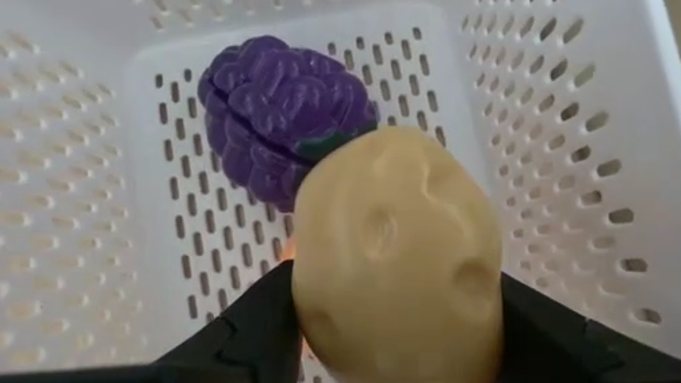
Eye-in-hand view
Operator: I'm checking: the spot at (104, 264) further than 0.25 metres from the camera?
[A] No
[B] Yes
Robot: A
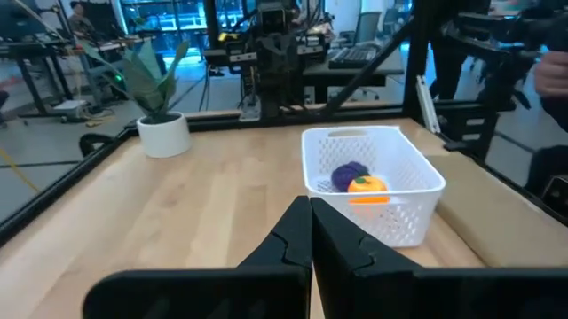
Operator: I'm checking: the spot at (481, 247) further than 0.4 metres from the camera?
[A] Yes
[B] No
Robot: B
